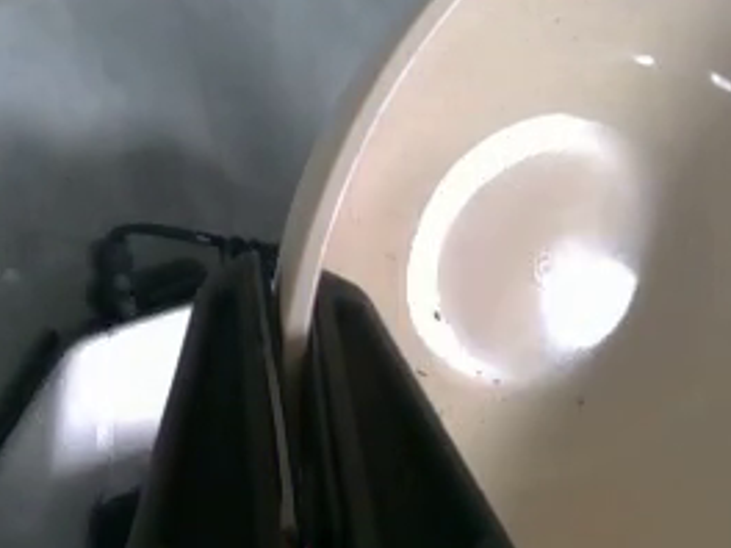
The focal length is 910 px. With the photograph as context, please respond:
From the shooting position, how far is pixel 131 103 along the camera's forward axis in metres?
0.730

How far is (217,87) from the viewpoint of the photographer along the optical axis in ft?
2.514

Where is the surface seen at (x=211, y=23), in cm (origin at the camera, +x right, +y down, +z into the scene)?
(-13.2, -21.0, 76.1)

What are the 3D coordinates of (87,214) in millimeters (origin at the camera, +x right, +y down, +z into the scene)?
(-229, -49, 718)

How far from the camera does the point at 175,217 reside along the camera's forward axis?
2.480ft

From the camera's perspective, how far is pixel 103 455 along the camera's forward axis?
0.496m

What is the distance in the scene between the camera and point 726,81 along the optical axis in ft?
0.629

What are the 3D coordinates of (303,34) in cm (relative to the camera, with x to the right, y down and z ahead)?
(-5.8, -20.8, 80.2)

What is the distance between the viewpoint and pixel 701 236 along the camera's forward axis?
202 millimetres

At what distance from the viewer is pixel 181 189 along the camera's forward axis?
75.6 centimetres

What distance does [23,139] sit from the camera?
688 mm

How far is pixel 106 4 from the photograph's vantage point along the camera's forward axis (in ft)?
2.346
